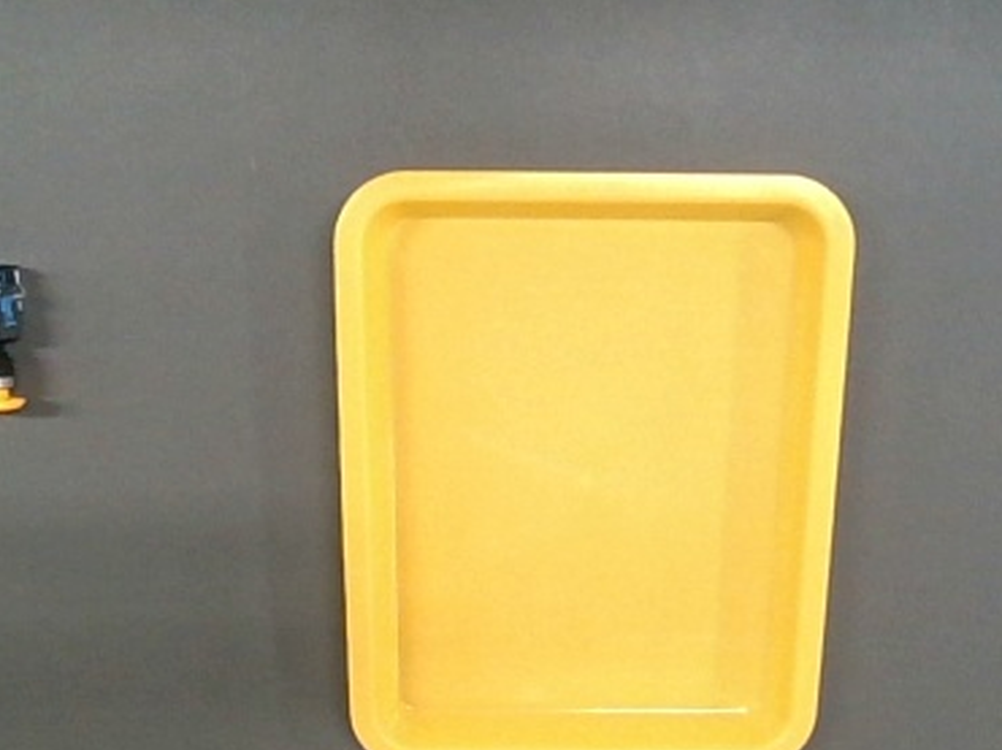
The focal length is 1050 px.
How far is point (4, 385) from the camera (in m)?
0.558
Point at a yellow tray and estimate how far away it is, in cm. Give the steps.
Position in the image: (589, 475)
Edges: (342, 472), (838, 472)
Apparent size = 838 - 342 = 496 px
Physical size: about 26.4 cm
Depth = focal length * physical size / apparent size = 1050 * 26.4 / 496 = 55.9 cm
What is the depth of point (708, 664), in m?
0.614
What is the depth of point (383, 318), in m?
0.557
